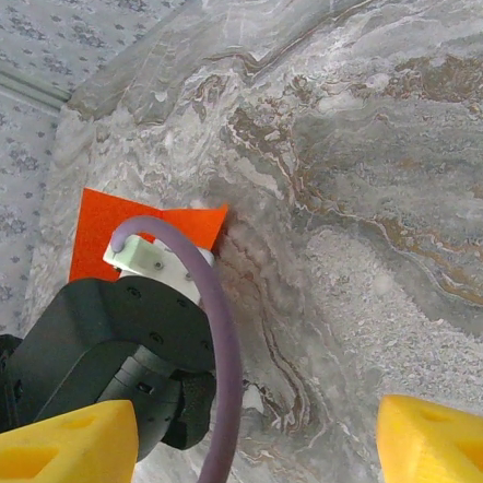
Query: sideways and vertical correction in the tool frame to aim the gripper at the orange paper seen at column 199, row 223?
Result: 4.7 centimetres to the left, 6.1 centimetres down.
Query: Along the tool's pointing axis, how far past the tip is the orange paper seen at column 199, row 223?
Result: 28.3 centimetres.
